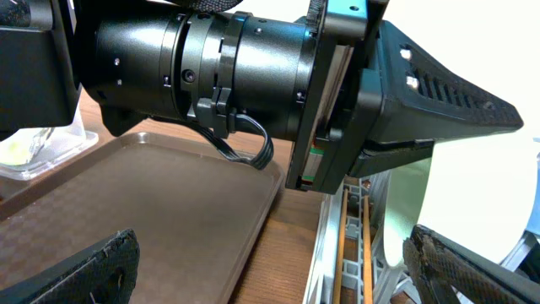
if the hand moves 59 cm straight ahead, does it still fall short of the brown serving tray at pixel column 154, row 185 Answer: no
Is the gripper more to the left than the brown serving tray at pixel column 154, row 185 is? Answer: no
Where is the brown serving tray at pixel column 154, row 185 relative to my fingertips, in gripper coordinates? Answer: left: 16.0 cm, down: 13.3 cm, forward: 25.7 cm
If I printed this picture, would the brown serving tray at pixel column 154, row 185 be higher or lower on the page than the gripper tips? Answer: higher
